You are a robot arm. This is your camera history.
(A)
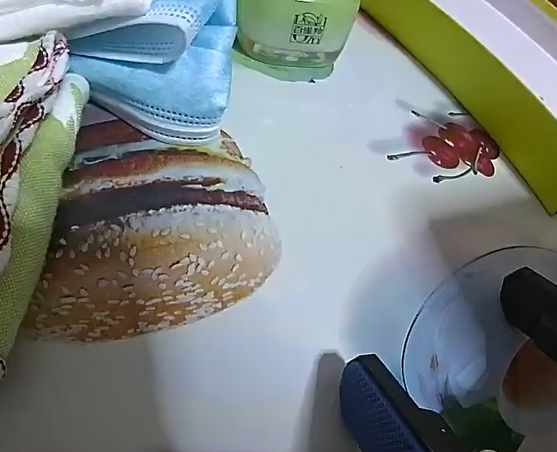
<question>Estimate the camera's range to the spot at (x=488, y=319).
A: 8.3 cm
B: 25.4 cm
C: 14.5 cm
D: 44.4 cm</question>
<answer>C</answer>
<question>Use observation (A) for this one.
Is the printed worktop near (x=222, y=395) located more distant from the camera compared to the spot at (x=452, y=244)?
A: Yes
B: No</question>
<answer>B</answer>
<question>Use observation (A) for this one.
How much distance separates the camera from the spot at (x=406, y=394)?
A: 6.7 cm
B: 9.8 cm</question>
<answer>B</answer>
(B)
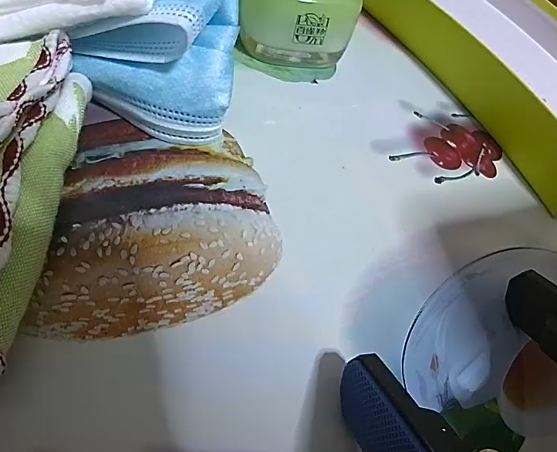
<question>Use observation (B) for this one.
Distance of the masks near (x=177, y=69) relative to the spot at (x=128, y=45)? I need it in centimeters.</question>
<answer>1.8 cm</answer>
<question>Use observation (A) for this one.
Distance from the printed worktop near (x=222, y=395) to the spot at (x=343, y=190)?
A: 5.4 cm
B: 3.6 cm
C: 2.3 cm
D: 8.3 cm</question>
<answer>D</answer>
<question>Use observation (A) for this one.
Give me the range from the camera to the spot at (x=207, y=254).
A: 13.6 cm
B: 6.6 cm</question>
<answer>A</answer>
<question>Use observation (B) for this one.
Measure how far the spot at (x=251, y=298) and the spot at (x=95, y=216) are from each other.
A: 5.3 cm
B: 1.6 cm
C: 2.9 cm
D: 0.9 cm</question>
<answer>A</answer>
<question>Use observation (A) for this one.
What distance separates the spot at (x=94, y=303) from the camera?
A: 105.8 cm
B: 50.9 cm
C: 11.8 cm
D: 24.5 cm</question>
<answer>C</answer>
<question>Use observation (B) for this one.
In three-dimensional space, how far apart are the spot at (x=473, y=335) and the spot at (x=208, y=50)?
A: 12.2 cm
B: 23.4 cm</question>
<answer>A</answer>
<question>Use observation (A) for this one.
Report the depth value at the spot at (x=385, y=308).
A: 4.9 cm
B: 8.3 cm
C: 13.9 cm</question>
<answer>C</answer>
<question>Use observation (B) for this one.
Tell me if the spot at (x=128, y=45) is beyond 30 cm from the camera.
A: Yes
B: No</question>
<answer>B</answer>
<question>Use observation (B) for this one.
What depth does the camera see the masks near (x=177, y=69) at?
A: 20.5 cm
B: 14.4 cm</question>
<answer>B</answer>
